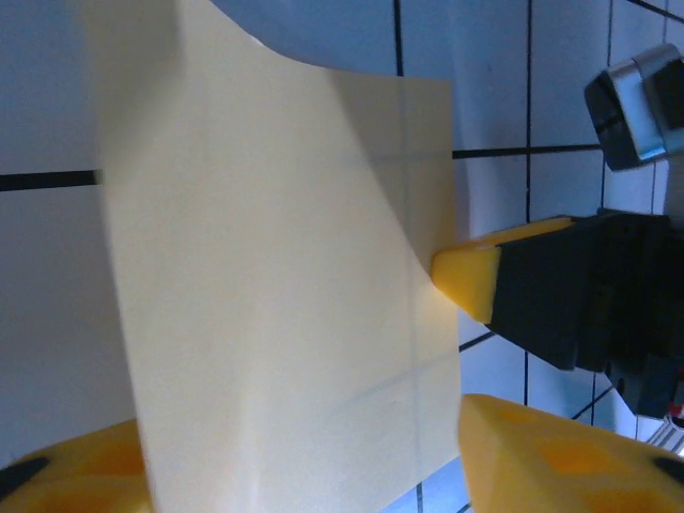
- Relative to the TCP, is the paper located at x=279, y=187 off to the right? Reply YES or NO.
- NO
- In the image, to point at the paper, up or down for the end effector?
- up
- What's the along-axis gap between the gripper tips and the paper (cm)? Round it.
- 8 centimeters
